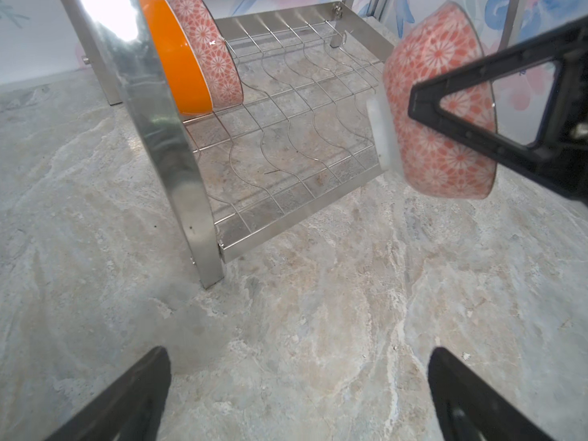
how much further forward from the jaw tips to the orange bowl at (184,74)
roughly 213 millimetres
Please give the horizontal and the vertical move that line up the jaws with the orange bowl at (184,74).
left: 106 millimetres / up: 78 millimetres
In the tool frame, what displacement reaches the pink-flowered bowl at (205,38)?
left: 87 millimetres / up: 105 millimetres / forward: 228 millimetres
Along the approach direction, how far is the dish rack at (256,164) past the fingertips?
roughly 267 millimetres
